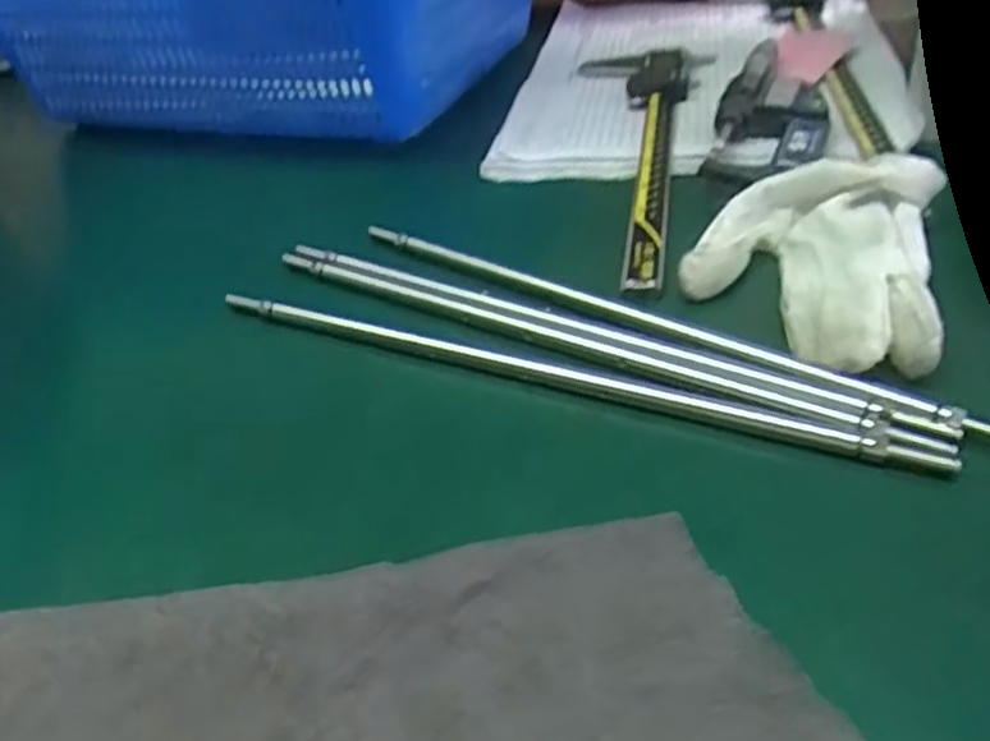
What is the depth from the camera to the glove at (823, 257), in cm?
32.8
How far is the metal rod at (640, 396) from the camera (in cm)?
30.9
